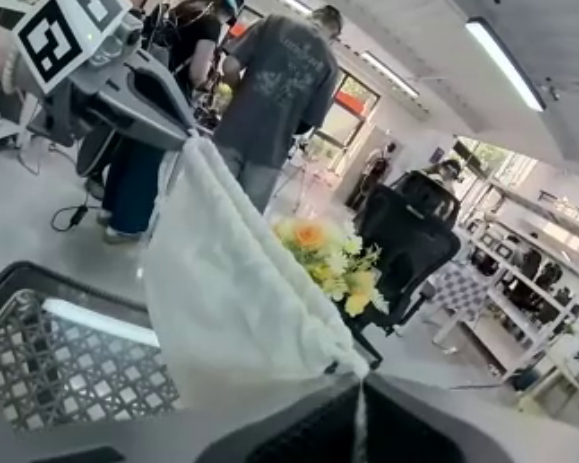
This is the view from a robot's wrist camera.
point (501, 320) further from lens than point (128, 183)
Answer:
Yes.
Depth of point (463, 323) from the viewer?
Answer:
2.95m.
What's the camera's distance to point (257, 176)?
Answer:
1.27m.
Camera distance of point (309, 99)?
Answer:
1.15m.
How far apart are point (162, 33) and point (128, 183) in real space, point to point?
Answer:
0.81m.
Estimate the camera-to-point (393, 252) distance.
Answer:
1.28m.
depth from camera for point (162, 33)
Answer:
1.16m.
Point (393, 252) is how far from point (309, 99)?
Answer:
0.83m.
